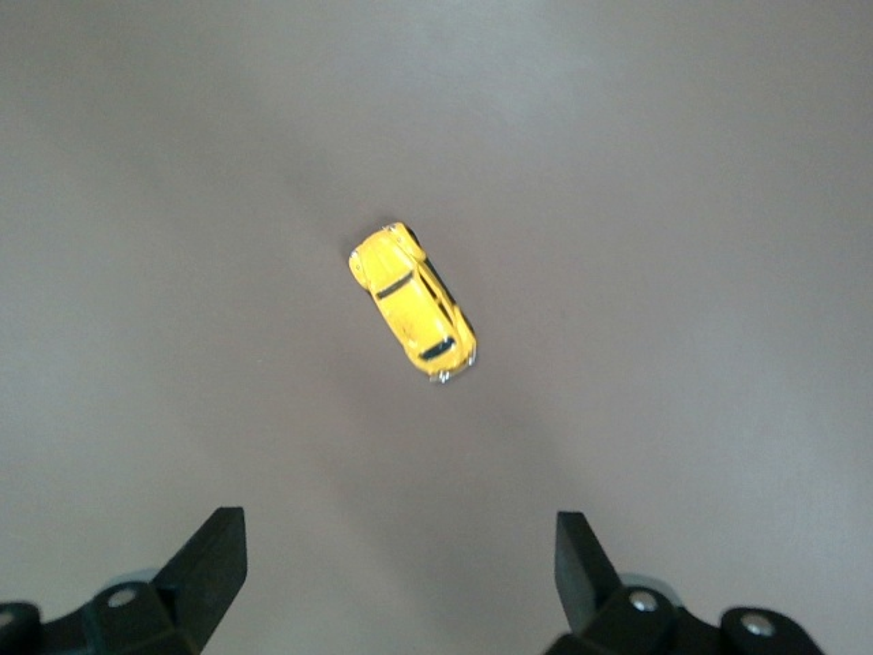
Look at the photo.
How long is the yellow beetle car in actual size? A rough figure will do.
Roughly 11 centimetres.

Does the yellow beetle car have a width larger than 10 centimetres?
No.

I want to know how far the yellow beetle car is from the camera. A rough figure will do.
Roughly 33 centimetres.

